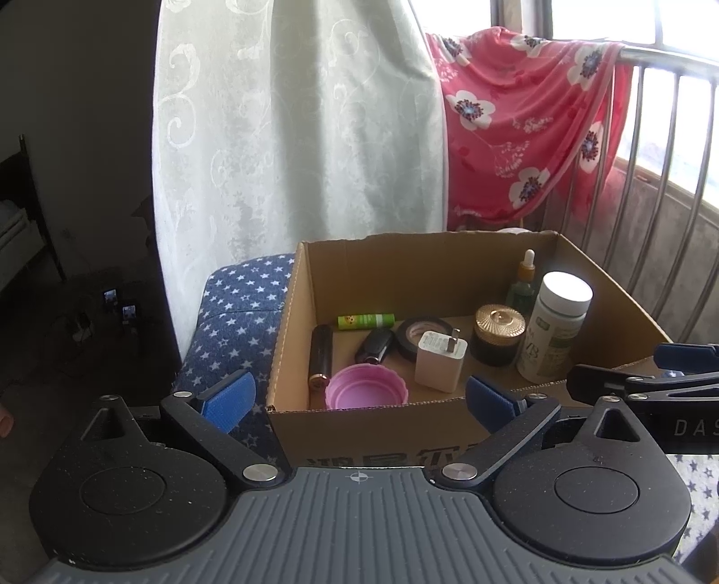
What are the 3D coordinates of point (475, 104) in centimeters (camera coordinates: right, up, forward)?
(48.9, 81.8, 121.0)

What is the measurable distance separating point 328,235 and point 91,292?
1.360 metres

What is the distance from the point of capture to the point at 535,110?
1017mm

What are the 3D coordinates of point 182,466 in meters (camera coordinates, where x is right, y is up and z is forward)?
(-0.038, -0.036, 0.057)

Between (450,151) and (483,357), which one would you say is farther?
(450,151)

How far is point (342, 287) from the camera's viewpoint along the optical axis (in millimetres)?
369

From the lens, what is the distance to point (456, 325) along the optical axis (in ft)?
1.258

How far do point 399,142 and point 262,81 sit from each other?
642mm

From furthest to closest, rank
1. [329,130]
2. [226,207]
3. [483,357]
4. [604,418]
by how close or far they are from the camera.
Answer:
[329,130], [226,207], [483,357], [604,418]

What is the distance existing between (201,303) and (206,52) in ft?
1.204

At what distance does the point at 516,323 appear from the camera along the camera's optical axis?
31.6 cm

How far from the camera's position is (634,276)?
0.885 metres

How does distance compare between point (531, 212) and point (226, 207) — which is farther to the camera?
point (531, 212)

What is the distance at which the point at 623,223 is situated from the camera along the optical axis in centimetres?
91.0

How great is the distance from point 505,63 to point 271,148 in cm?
125.6

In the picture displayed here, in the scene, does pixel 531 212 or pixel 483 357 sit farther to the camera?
pixel 531 212

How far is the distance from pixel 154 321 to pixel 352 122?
1047 mm

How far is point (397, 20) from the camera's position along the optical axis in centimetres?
77.7

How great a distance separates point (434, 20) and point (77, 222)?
219.1cm

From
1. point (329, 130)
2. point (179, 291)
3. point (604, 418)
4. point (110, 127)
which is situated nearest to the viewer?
point (604, 418)

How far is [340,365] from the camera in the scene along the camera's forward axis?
0.335 m

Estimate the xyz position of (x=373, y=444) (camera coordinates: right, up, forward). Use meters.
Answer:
(0.008, -0.087, 0.186)

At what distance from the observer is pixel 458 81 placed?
1241 millimetres
